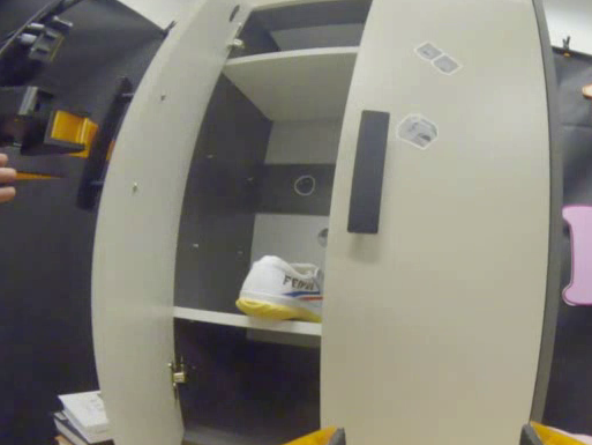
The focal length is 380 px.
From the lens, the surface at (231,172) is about 670 millimetres away.
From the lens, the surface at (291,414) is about 536 millimetres away.
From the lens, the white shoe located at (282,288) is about 413 millimetres away.
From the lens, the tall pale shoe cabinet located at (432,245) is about 362 millimetres away.
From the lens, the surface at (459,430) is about 312 millimetres away.
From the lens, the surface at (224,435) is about 449 millimetres away.
